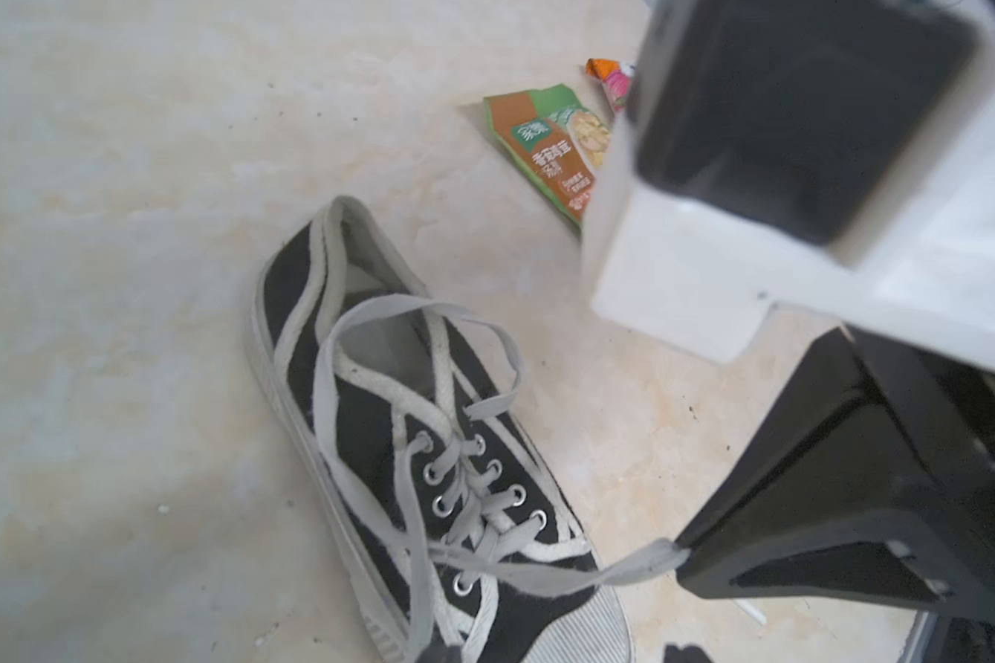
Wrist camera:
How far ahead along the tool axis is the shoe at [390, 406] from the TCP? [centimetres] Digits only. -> 10.3
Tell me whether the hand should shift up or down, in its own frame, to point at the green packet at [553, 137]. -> up
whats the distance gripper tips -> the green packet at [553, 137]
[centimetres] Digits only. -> 37.9
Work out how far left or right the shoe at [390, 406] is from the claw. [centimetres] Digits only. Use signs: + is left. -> 6.1
